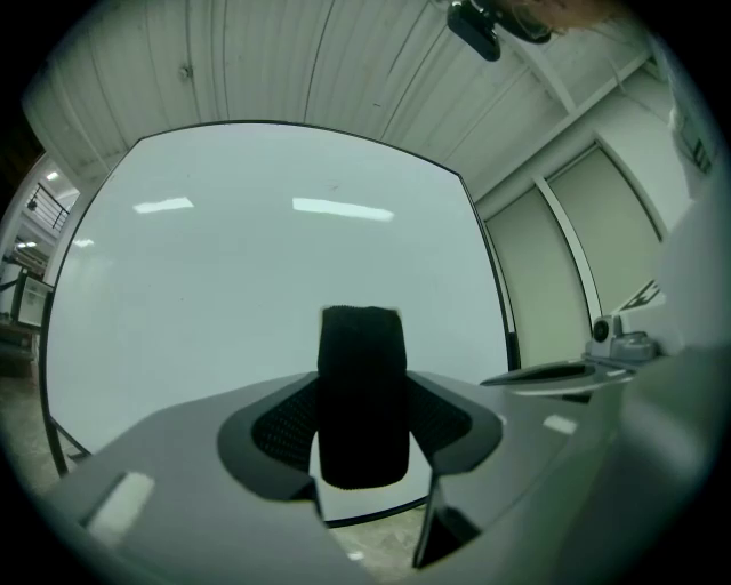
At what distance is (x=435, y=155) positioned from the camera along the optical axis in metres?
1.280

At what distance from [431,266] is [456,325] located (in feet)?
0.396

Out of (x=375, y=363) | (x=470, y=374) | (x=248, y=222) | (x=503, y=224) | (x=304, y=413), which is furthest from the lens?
(x=503, y=224)

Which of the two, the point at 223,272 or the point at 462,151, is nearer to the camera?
the point at 223,272

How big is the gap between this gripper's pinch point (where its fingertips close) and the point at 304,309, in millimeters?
149

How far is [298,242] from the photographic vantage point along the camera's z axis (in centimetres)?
24.4

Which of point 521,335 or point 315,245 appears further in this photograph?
point 521,335

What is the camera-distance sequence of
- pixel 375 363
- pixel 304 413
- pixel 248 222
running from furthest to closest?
pixel 248 222
pixel 375 363
pixel 304 413

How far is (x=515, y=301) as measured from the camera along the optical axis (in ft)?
4.387

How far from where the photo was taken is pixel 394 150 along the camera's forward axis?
1.270 feet

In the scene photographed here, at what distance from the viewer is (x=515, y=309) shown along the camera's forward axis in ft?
4.360

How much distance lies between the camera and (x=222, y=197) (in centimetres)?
21.8

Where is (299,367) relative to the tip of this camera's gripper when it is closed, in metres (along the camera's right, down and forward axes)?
(-0.092, 0.044, 0.093)

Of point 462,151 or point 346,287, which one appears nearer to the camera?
point 346,287

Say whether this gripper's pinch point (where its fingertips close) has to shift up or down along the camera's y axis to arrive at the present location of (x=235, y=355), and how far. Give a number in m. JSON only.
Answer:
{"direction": "down", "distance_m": 0.027}

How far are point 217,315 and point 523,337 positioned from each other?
1.983m

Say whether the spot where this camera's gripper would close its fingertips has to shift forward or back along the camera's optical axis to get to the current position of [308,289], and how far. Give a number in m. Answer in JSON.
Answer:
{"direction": "forward", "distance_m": 0.123}

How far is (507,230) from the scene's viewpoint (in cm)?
143.1

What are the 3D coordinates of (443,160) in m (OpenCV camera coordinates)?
(0.741, -1.239, 1.315)

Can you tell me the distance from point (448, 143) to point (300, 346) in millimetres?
1848

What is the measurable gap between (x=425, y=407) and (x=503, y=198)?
2125mm

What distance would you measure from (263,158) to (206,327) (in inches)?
12.66

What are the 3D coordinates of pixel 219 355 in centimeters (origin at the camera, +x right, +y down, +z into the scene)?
(-18.2, 8.1, 17.1)

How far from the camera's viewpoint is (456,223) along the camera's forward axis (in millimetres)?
381

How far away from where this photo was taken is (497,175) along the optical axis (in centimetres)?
127.2

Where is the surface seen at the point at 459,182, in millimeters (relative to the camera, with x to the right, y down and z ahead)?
(300, -348, 455)

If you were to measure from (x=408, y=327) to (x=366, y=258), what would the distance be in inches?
5.09
